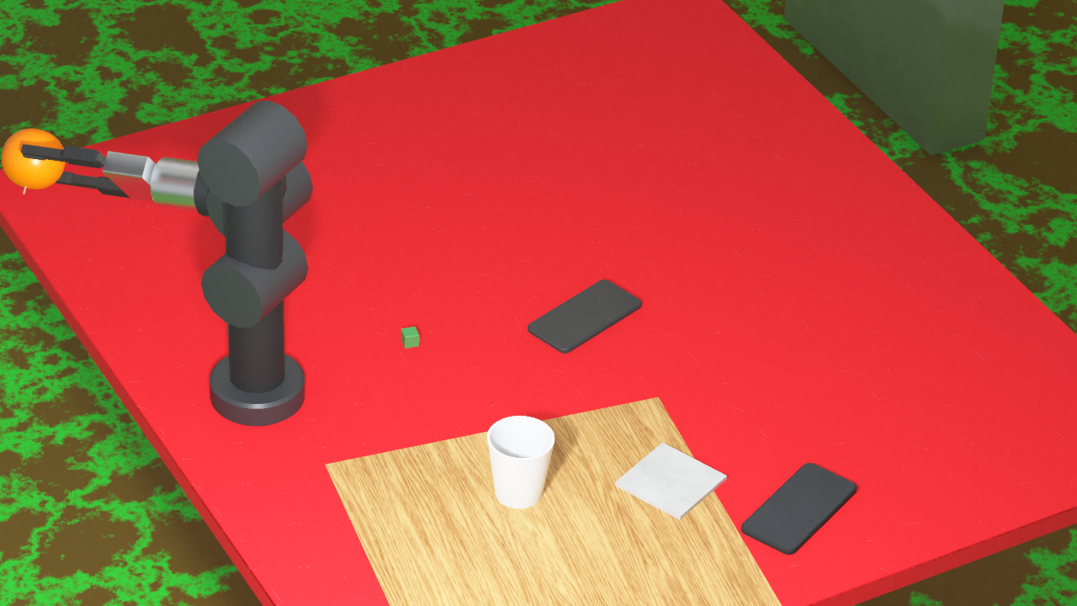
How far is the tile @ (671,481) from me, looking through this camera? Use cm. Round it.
approximately 395cm
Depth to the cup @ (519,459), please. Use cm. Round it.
approximately 385cm
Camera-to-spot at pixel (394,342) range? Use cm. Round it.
approximately 415cm
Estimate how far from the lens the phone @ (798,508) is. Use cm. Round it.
approximately 391cm
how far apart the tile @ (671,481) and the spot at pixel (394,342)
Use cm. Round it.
approximately 43cm
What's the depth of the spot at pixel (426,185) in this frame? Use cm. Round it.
approximately 441cm
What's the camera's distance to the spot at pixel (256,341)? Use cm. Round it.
approximately 396cm
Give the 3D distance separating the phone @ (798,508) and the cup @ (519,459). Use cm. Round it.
approximately 34cm
